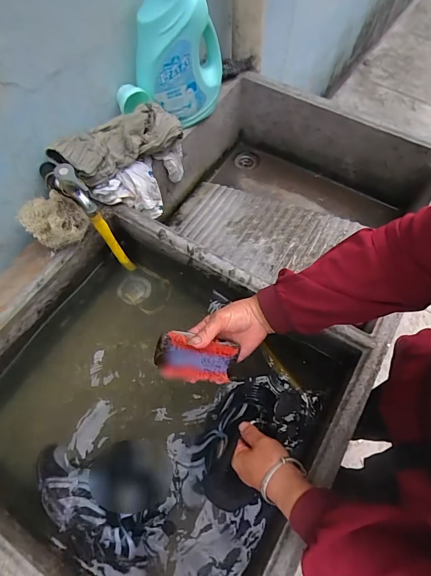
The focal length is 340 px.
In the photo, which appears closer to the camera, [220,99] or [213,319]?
[213,319]

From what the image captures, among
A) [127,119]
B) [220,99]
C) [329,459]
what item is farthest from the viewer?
[220,99]

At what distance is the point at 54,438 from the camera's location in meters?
0.591

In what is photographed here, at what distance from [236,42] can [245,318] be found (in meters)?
0.662

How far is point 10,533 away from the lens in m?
0.424

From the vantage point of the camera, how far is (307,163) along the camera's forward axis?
0.875 metres

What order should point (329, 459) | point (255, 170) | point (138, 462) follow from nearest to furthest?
1. point (329, 459)
2. point (138, 462)
3. point (255, 170)

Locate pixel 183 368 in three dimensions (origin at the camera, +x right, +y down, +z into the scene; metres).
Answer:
(-0.042, 0.107, 0.458)

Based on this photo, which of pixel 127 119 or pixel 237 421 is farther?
pixel 127 119

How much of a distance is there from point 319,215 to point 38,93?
54.1 cm

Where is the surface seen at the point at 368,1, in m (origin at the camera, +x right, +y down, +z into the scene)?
(0.688, -1.285, 1.545)

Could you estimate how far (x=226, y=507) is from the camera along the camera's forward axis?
18.33 inches

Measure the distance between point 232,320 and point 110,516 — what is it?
32.3 cm

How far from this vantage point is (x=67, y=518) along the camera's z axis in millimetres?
475

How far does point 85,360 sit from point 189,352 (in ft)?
0.924

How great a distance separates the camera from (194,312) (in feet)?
2.155

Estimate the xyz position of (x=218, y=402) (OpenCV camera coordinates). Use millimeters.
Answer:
(5, 178, 537)

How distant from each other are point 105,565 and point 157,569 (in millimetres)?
70

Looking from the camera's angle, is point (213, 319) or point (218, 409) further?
point (218, 409)

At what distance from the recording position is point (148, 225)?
61.2 cm

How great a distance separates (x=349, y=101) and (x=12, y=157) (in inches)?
70.22

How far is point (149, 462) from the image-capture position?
0.522 meters

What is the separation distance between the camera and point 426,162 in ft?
2.353
